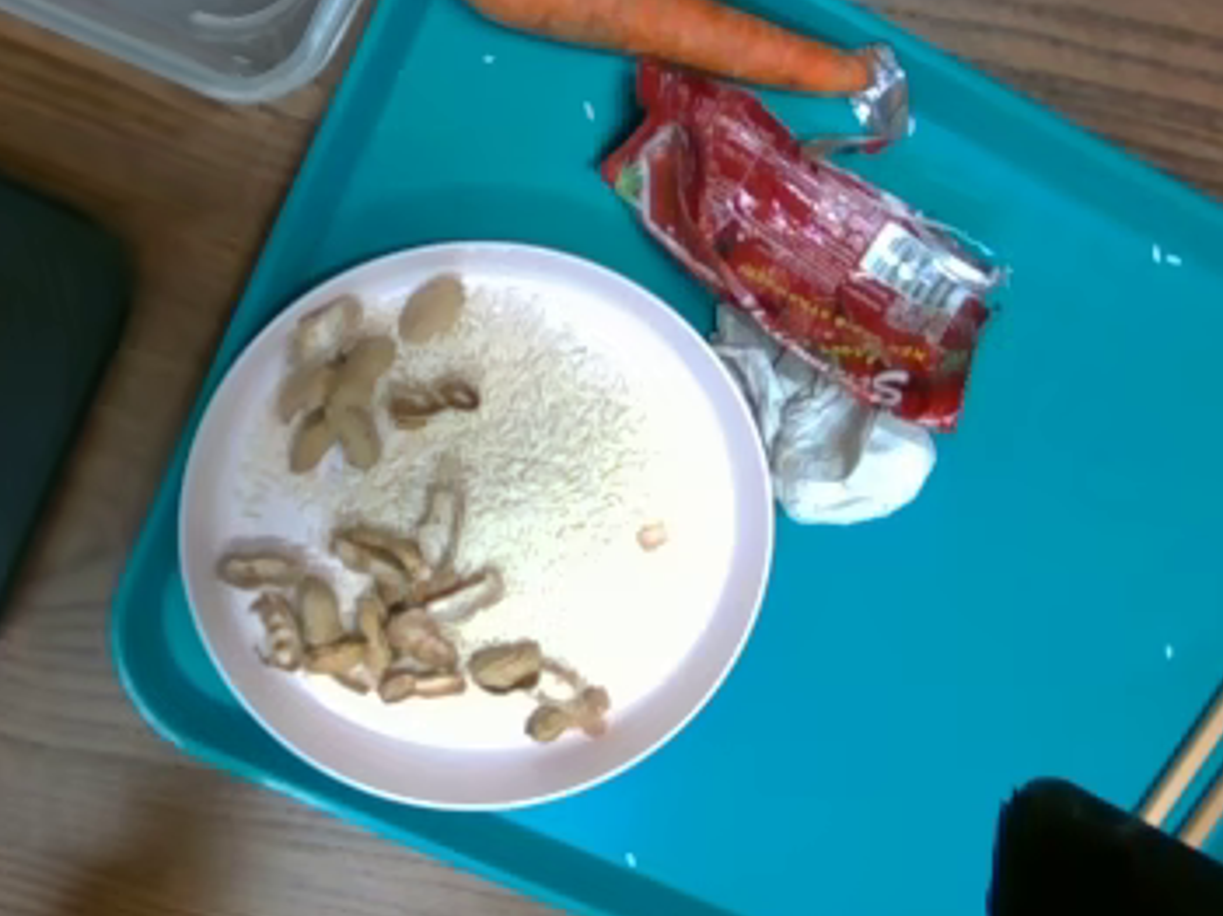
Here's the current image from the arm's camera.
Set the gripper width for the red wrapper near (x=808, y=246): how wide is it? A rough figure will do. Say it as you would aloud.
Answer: Five centimetres
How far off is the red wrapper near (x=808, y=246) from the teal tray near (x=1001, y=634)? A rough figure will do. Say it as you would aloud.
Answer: Sixteen centimetres
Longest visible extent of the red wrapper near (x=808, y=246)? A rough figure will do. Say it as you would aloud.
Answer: Twelve centimetres
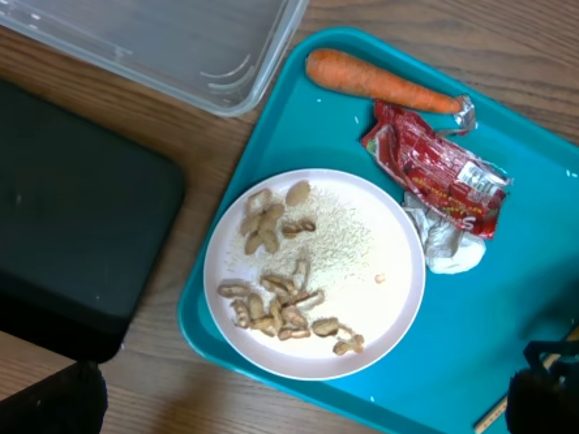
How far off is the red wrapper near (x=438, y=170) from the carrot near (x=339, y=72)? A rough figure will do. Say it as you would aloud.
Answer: Eleven centimetres
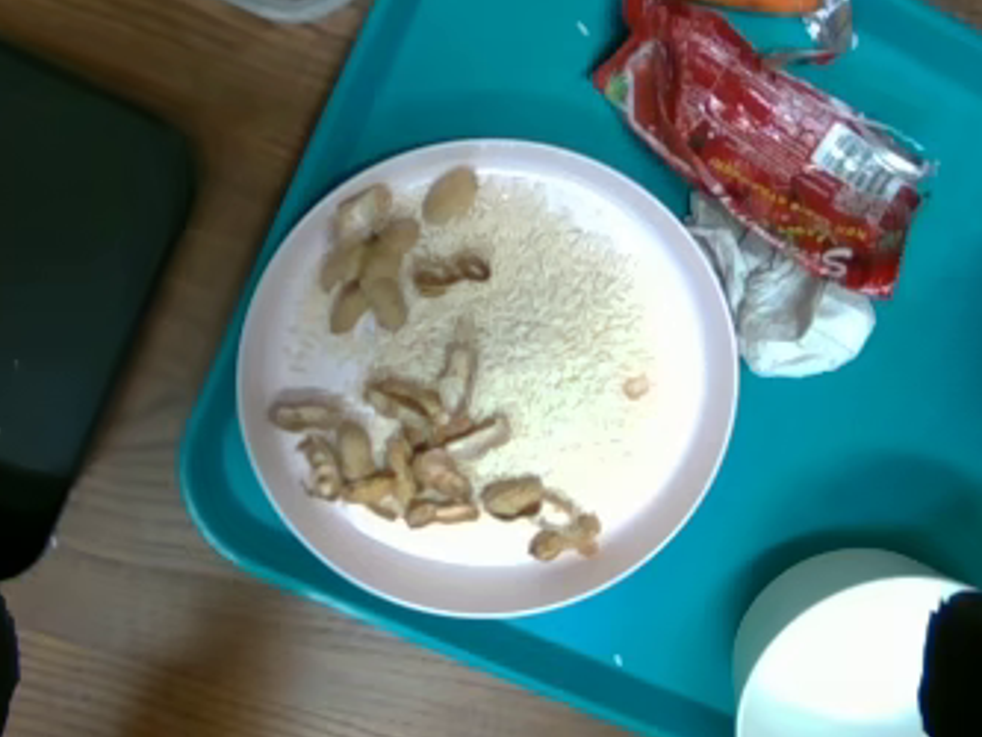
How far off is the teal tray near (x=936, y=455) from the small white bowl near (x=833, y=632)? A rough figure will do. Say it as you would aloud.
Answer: Eight centimetres
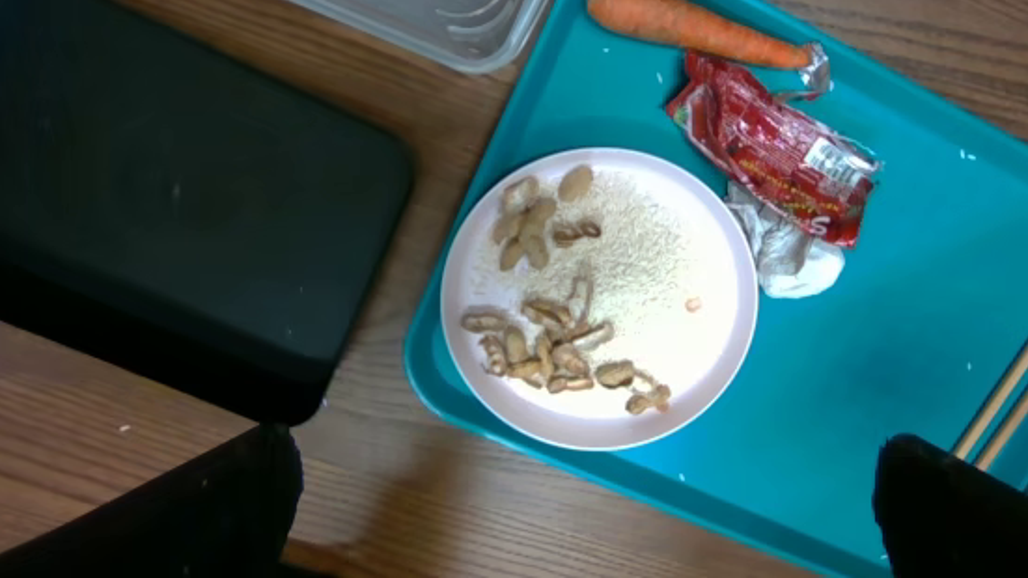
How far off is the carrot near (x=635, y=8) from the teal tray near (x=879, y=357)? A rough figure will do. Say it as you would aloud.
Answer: Twenty-seven centimetres
